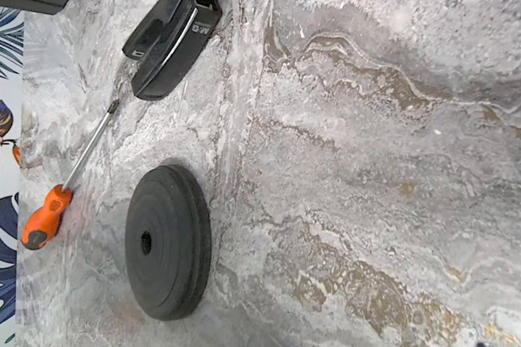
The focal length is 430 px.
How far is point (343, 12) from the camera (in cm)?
23.5
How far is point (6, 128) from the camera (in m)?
0.77
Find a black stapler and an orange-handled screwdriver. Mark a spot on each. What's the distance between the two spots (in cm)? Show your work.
Black stapler: pixel (170, 36), depth: about 31.7 cm
Orange-handled screwdriver: pixel (46, 217), depth: about 51.8 cm
Offset in the image plane: about 26.6 cm
Depth offset = 51.8 - 31.7 = 20.1 cm
Distance = sqrt(offset in the image plane^2 + depth offset^2) = sqrt(26.6^2 + 20.1^2) = 33.3 cm
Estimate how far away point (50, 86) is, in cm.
61.2
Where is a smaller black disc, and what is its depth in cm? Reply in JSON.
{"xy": [170, 215], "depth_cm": 31.5}
